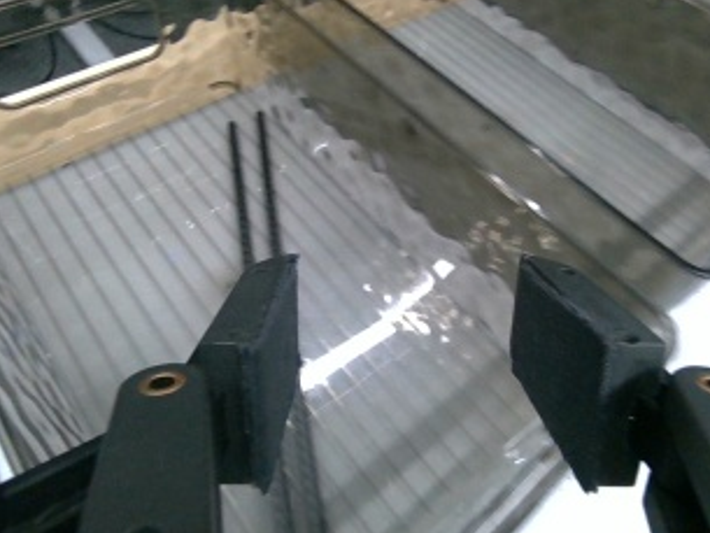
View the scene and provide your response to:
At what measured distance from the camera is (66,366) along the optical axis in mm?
203

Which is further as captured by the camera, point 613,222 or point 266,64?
point 266,64

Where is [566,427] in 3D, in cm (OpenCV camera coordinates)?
(3.4, 2.6, 8.1)

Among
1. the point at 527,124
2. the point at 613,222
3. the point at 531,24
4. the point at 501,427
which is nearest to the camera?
the point at 613,222

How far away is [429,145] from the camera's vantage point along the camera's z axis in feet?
0.62

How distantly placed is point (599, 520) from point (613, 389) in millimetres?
147

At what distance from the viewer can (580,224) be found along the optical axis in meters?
0.17

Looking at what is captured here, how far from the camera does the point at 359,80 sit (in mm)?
202

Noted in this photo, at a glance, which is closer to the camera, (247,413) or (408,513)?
(247,413)

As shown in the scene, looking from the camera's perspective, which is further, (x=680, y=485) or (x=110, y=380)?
(x=110, y=380)

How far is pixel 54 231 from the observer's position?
0.770 ft

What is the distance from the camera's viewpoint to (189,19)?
10.15 inches

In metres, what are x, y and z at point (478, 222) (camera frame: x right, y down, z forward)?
(0.047, -0.017, 0.190)

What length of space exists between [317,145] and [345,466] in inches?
5.97

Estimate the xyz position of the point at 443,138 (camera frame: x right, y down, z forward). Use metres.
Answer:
(0.032, -0.047, 0.184)

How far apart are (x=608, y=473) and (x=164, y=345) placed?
179 mm

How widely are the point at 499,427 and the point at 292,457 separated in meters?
0.08

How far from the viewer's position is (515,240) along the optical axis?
0.588 feet

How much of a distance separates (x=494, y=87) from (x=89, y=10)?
0.23m

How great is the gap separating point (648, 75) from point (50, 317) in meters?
0.34

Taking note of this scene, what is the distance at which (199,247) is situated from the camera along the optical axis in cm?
23.5

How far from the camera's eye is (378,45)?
210 millimetres

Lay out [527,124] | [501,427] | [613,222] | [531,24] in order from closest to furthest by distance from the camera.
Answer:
[613,222], [501,427], [527,124], [531,24]
